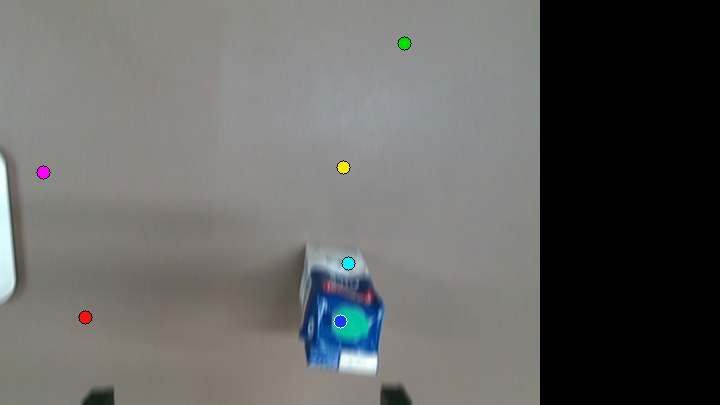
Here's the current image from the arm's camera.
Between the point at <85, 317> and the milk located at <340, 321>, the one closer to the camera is the milk located at <340, 321>.
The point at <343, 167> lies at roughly 614 millimetres from the camera.
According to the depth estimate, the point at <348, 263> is 554 millimetres from the camera.
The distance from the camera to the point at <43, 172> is 616 millimetres.
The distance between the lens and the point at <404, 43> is 595 millimetres.
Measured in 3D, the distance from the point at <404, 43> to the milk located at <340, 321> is 380 millimetres.
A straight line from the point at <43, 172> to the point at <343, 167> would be 407 millimetres long.
